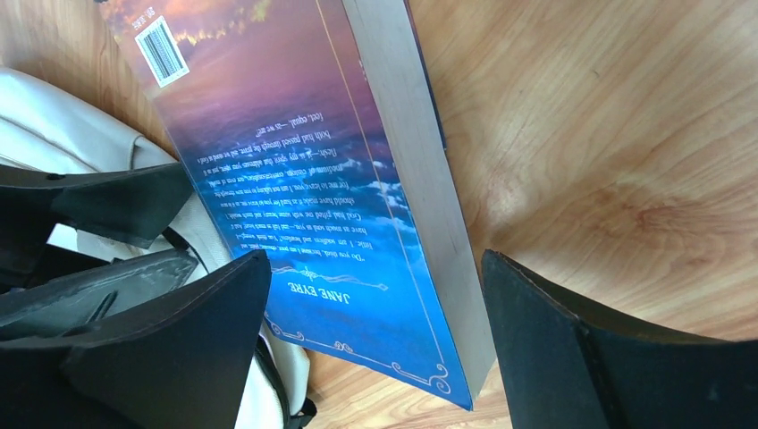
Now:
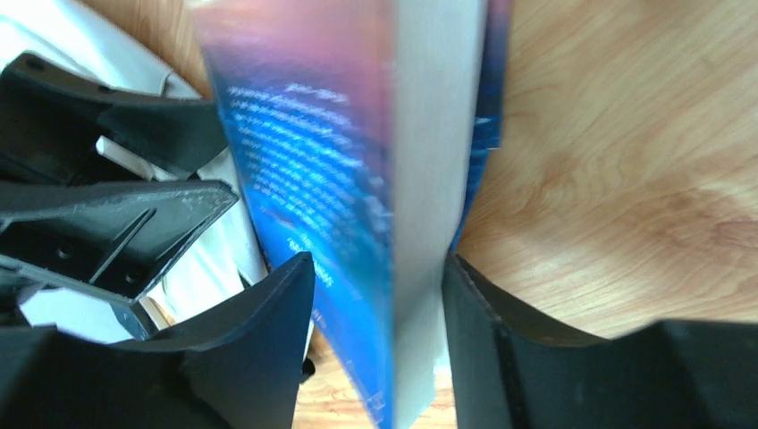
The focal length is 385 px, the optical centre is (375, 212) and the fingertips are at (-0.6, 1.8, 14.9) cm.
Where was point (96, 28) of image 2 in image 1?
[58, 101]
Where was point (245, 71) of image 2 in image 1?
[210, 138]
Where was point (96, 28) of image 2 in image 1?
[60, 103]
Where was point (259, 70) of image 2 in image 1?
[224, 131]
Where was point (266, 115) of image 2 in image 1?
[240, 170]
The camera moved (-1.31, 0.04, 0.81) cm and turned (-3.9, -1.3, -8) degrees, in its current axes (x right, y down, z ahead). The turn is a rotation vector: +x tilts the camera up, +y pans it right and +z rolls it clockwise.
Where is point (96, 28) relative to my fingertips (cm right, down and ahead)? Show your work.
In image 1: (58, 101)
Lens distortion: small
Corrected for the turn = (58, 101) rotated by (3.9, 1.3, 8) degrees = (85, 31)
Disparity in x = 85 − 96 = -11 px
Pixels from centre = 85 − 375 = -290 px
Depth = (focal length × move right − pixels from centre × move ahead) ÷ disparity = (385 × (-1.31) − (-290) × 0.81) ÷ (-11) = (-504.35 − (-234.9)) ÷ (-11) = -269.45 ÷ (-11) = 24.5 cm
Right of the camera ≈ -18.0 cm
Down from the camera ≈ -11.9 cm
From the fingertips = (right, down, depth) − fingertips = (-18.0, -11.9, 24.5) − (-0.6, 1.8, 14.9) = (-17.4, -13.7, 9.6) cm
Between the fingers? no
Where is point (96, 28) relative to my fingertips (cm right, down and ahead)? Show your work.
In image 1: (60, 103)
Lens distortion: small
Corrected for the turn = (60, 103) rotated by (3.9, 1.3, 8) degrees = (87, 33)
Disparity in x = 87 − 96 = -9 px, too small to triangulate
Depth ≈ 25.2 cm
Right of the camera ≈ -18.5 cm
Down from the camera ≈ -12.2 cm
From the fingertips = (right, down, depth) − fingertips = (-18.5, -12.2, 25.2) − (-0.6, 1.8, 14.9) = (-17.9, -14.0, 10.3) cm
Between the fingers? no
